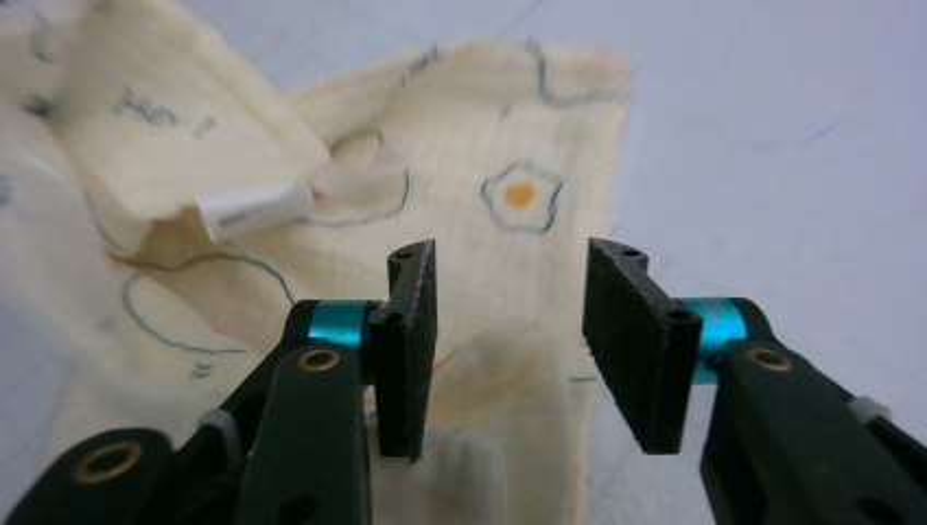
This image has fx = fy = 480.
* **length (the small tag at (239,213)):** 4 cm.
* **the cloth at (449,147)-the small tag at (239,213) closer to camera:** The small tag.
